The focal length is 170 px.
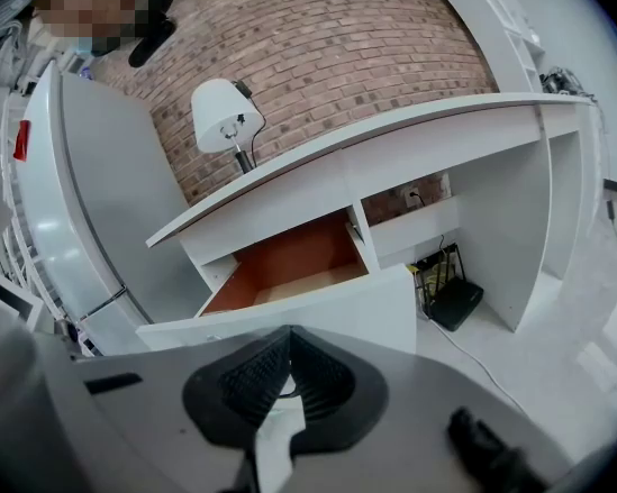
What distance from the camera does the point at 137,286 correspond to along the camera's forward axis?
1.109 feet

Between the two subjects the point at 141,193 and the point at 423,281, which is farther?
the point at 423,281

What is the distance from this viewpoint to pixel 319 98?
635 millimetres

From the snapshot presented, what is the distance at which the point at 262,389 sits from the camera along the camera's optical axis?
2.87 inches

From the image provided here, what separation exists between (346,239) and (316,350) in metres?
0.308

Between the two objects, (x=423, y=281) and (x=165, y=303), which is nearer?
(x=165, y=303)

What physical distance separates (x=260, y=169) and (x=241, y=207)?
0.097 m

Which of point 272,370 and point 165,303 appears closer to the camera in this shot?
point 272,370

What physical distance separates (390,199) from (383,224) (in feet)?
0.794

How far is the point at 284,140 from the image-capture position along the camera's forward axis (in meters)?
0.700

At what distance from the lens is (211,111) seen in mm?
328

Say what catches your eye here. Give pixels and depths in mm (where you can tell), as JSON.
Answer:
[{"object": "panel", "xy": [310, 312], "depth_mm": 107}, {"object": "black box", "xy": [455, 298]}]

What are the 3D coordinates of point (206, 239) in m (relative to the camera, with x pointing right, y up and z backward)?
(-0.184, 0.012, -0.274)

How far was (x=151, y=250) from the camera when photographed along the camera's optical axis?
0.424 m

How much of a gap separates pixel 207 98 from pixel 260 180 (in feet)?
1.373

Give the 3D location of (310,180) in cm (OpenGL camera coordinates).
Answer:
(0.4, 9.3, -22.8)

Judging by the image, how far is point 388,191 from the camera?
0.805 meters

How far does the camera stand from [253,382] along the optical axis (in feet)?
0.219
